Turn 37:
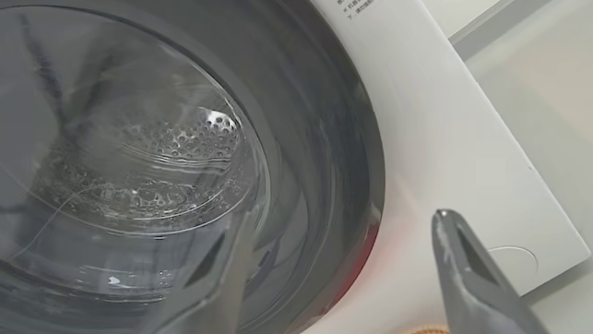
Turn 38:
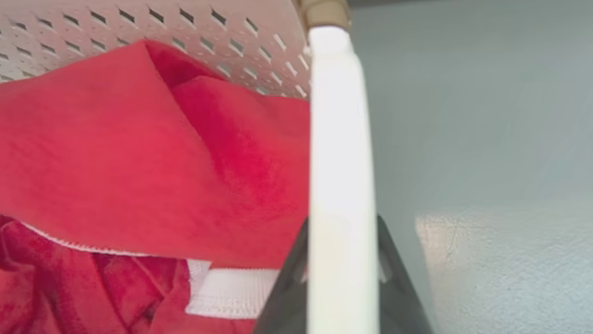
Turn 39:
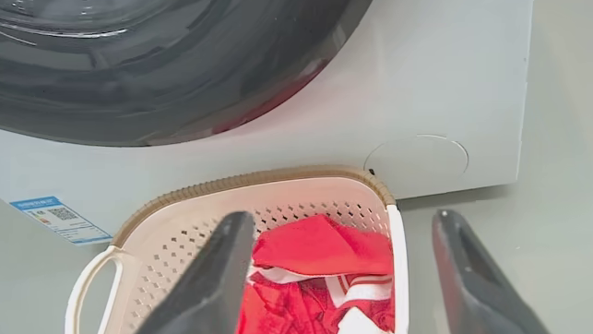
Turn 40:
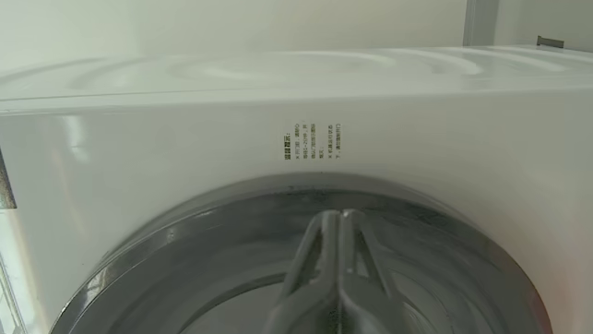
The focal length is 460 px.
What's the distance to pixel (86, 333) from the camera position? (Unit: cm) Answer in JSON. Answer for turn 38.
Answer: {"answer_cm": 19}
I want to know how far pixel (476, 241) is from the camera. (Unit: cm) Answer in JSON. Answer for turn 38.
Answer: {"answer_cm": 21}
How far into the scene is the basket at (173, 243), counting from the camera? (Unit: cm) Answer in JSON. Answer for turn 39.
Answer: {"answer_cm": 52}
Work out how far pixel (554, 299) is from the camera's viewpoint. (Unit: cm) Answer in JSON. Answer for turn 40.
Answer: {"answer_cm": 43}
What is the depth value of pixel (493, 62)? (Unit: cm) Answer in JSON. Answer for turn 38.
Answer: {"answer_cm": 23}
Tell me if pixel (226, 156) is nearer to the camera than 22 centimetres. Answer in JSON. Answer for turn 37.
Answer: {"answer": false}
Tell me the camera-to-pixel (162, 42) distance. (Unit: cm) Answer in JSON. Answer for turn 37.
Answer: {"answer_cm": 36}
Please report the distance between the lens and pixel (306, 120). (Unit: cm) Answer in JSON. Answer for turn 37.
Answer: {"answer_cm": 38}
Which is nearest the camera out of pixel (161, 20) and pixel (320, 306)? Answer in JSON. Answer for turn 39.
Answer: {"answer": "pixel (161, 20)"}
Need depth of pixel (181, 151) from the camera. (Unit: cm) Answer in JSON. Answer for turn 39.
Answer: {"answer_cm": 49}
